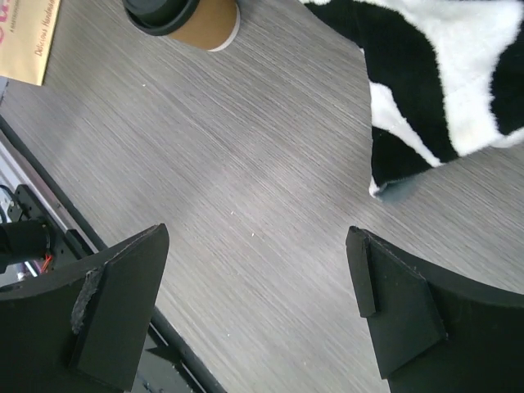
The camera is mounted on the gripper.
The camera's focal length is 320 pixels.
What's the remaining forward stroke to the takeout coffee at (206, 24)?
about 232mm
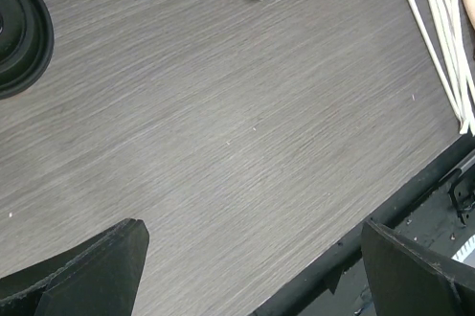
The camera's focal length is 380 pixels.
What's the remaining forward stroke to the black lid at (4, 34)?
about 125mm
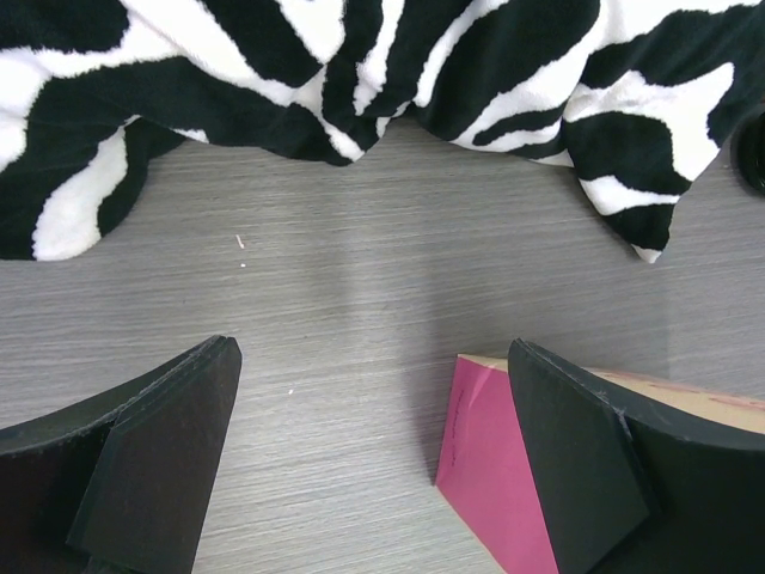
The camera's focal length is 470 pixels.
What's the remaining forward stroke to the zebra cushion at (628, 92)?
about 208mm
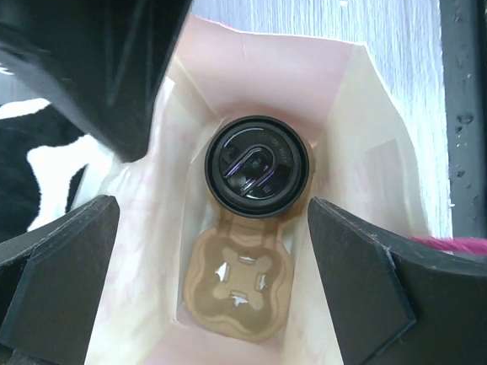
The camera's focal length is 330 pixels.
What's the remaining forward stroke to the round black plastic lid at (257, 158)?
about 97mm
